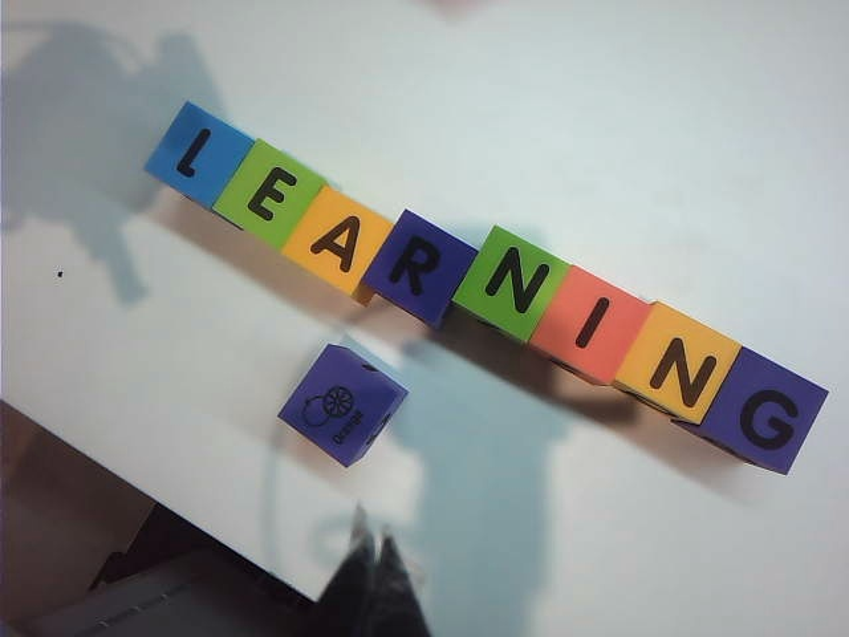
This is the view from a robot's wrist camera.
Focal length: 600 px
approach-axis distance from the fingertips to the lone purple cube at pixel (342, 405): 21 cm
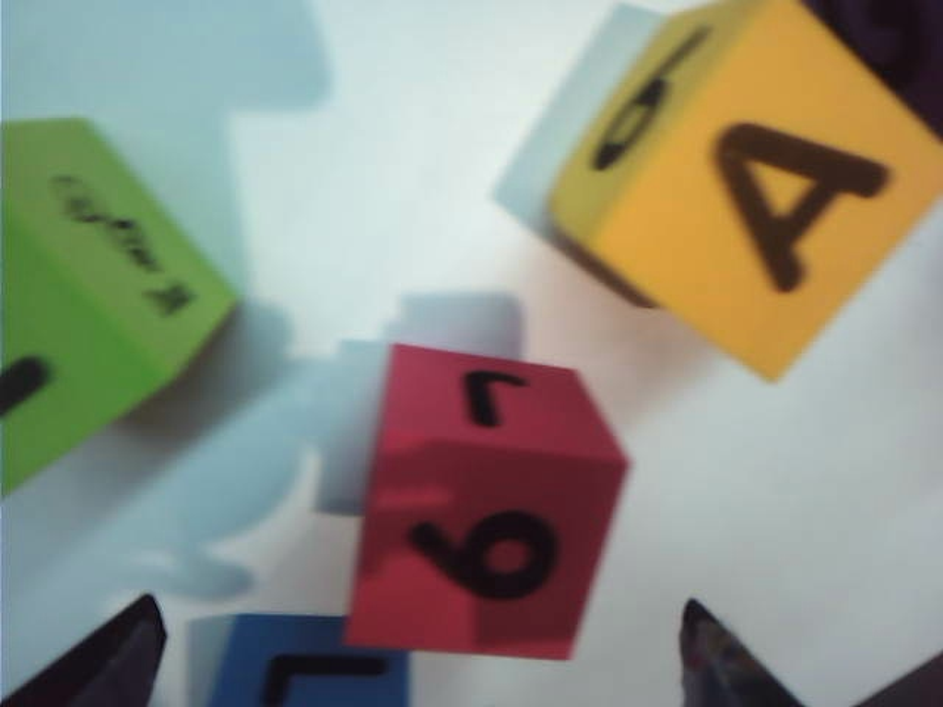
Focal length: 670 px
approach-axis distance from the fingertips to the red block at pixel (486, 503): 3 cm
